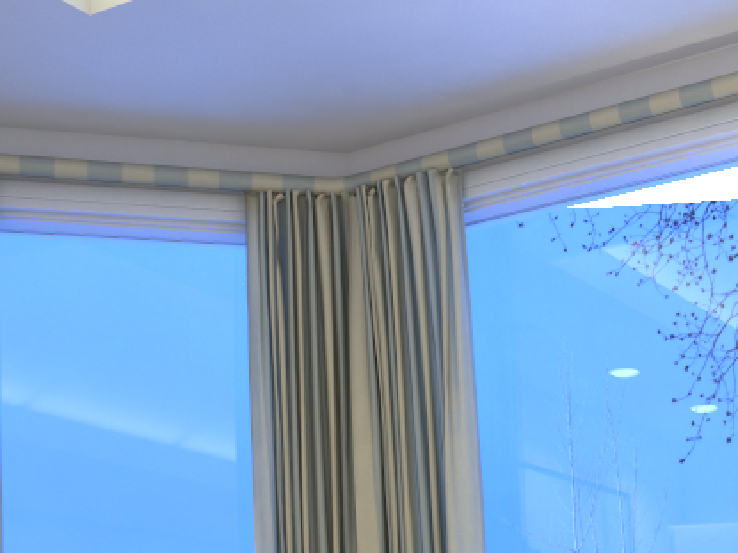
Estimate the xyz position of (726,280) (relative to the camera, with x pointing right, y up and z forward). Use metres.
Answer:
(0.80, 0.00, 3.50)

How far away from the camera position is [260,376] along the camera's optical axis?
152 inches

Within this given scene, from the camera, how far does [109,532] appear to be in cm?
377

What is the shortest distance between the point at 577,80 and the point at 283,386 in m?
1.00

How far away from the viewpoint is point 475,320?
386 cm

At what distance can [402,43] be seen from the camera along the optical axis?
3538 millimetres

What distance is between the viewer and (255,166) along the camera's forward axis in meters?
4.05

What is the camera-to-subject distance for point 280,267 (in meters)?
3.93

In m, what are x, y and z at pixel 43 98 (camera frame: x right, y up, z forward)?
(-0.73, 0.39, 3.80)

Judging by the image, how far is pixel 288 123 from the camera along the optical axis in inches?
155

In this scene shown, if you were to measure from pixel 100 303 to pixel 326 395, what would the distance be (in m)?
0.58

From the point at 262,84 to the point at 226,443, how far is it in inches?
33.8

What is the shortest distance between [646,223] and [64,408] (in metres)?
1.44

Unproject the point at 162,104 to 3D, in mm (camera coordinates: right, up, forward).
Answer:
(-469, 389, 3831)

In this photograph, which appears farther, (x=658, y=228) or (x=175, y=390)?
(x=175, y=390)

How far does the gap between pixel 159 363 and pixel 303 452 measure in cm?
42

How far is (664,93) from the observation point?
352cm

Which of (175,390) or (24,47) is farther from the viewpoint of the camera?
(175,390)

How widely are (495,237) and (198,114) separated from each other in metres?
0.75

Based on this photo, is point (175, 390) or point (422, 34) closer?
point (422, 34)

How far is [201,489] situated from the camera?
384cm
